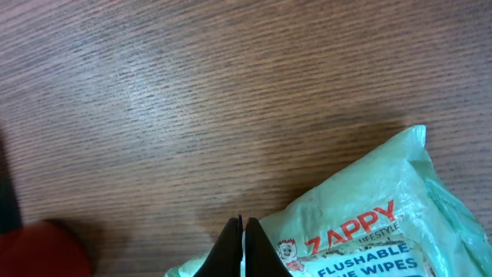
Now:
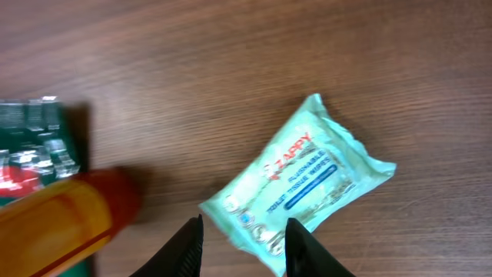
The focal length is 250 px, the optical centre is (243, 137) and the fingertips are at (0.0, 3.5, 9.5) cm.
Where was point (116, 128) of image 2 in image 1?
[44, 164]
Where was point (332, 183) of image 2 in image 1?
out of view
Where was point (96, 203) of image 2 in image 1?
out of view
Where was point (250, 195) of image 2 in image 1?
out of view
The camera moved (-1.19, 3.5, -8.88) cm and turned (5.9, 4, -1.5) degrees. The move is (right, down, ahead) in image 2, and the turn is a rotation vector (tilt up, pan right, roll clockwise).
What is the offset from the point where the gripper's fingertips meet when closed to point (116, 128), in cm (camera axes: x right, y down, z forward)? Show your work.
In image 1: (44, 164)
Lens distortion: small
Corrected for the turn = (44, 164) rotated by (-5.9, -4, 1.5) degrees = (9, 187)
Parallax in x = 9 - 116 = -107 px
Pixels from centre = 9 - 243 = -234 px
Depth = (focal length * move right - pixels from centre * move ahead) / parallax = (250 * (-1.19) - (-234) * (-8.88)) / (-107) = (-297.5 - 2077.92) / (-107) = -2375.42 / (-107) = 22.2 cm
Right of the camera = (x - centre x) * depth / focal length = (116 - 243) * 22.2 / 250 = -11.3 cm
Down from the camera = (y - centre y) * depth / focal length = (128 - 137) * 22.2 / 250 = -0.8 cm
From the fingertips = (right, down, depth) - fingertips = (-11.3, -0.8, 22.2) - (0.0, 3.5, 9.5) = (-11.3, -4.3, 12.7) cm
Between the fingers? no
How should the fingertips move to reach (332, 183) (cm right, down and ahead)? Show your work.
In image 1: out of view, so can't triangulate
Depth by eye ≈ 17.2 cm
Right of the camera = (x - centre x) * depth / focal length = (332 - 243) * 17.2 / 250 = 6.1 cm
Down from the camera = (y - centre y) * depth / focal length = (183 - 137) * 17.2 / 250 = 3.2 cm
From the fingertips = (right, down, depth) - fingertips = (6.1, 3.2, 17.2) - (0.0, 3.5, 9.5) = (6.1, -0.3, 7.7) cm
Between the fingers? no
